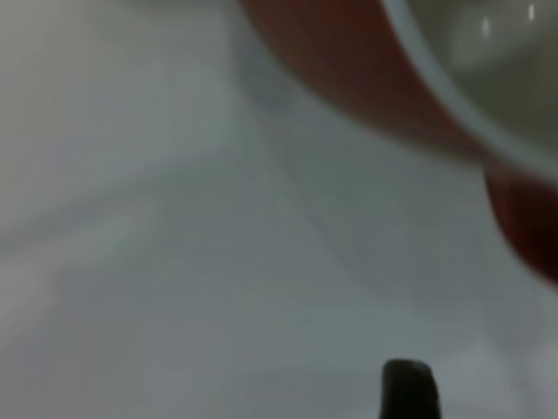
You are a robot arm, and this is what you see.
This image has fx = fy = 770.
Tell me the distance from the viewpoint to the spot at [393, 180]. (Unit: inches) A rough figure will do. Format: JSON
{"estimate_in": 8}

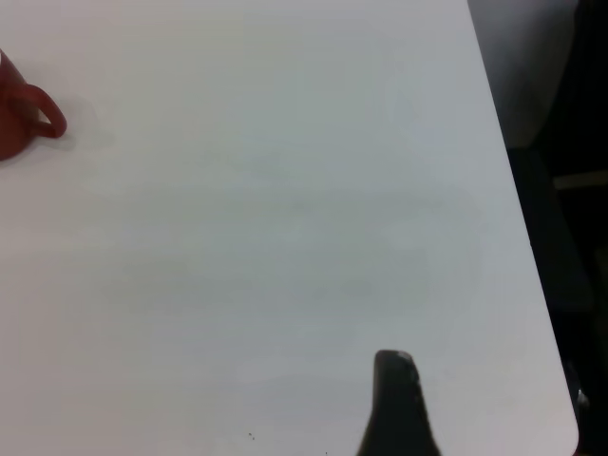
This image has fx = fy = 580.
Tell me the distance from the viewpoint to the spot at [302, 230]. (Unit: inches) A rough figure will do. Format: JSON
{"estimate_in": 21}

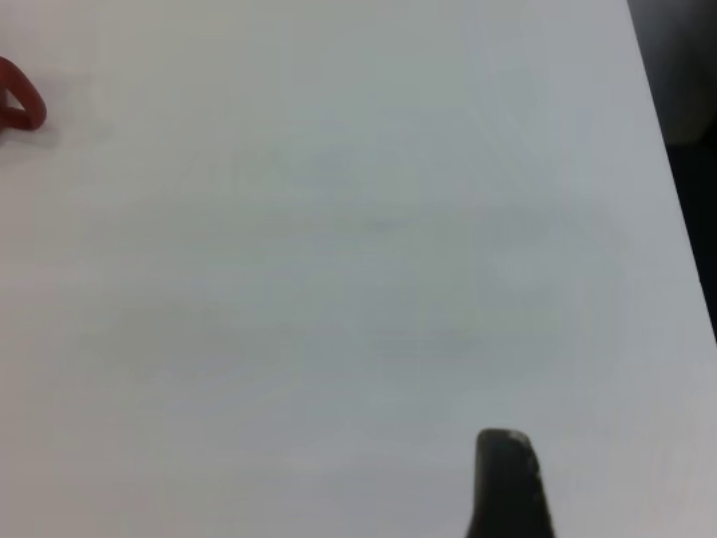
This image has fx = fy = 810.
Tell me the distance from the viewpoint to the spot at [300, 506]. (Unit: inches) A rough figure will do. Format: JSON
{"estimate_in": 18}

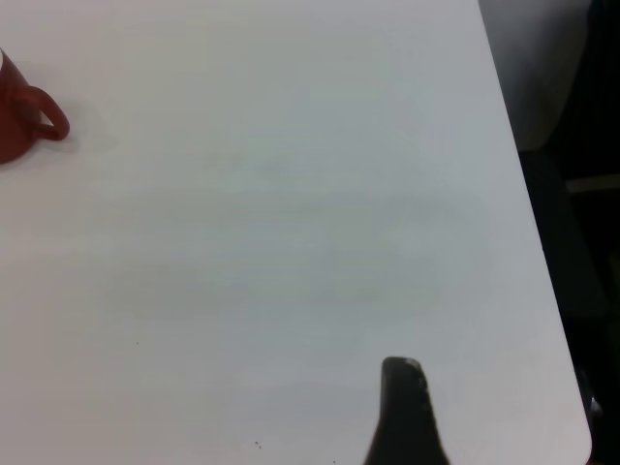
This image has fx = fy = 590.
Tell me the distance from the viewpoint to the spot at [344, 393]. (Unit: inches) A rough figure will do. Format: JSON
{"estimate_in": 18}

